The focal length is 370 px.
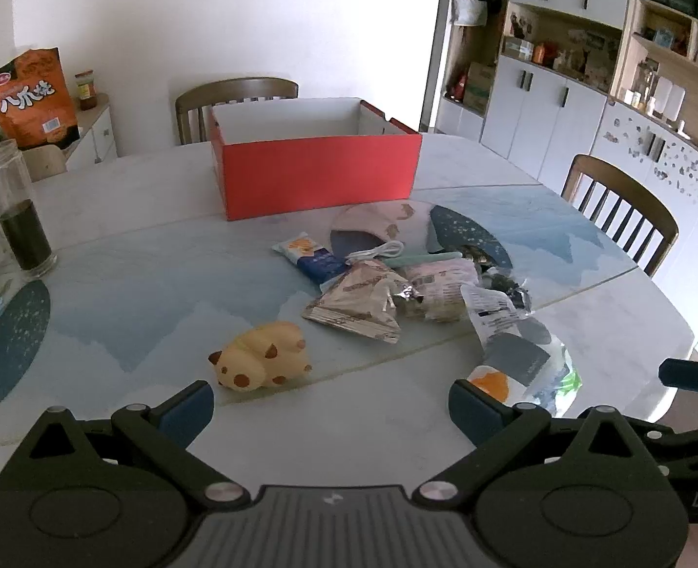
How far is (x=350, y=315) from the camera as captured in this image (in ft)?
1.119

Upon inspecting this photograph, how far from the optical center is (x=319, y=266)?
1.289ft

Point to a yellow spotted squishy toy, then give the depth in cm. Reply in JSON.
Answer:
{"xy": [262, 356], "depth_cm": 26.3}

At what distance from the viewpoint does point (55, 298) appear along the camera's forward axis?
0.328 m

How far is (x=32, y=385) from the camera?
0.796 ft

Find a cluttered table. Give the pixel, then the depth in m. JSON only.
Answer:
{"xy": [139, 263], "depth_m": 0.388}

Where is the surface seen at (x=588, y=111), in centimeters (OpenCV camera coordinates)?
(151.6, -109.1, 175.1)

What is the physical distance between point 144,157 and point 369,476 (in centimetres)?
70.2

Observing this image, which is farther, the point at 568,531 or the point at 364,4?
the point at 364,4

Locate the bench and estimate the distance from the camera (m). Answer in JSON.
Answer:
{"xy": [139, 190], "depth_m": 0.522}

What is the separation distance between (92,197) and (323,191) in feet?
1.326

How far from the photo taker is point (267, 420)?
0.268 metres

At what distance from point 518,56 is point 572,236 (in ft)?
7.828

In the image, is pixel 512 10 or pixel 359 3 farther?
pixel 512 10

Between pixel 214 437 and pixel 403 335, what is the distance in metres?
0.198

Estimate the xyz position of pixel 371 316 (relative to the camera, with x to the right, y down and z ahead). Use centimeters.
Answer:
(2.0, 2.9, 33.1)

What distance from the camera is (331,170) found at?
18.71 inches

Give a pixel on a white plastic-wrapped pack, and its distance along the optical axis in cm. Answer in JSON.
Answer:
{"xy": [521, 361], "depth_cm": 26.8}

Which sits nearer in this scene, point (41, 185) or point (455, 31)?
point (41, 185)

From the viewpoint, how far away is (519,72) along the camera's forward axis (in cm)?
214.7

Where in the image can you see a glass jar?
(18, 210)

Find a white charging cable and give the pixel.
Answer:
(381, 251)

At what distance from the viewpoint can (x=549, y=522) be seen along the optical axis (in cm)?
4.5
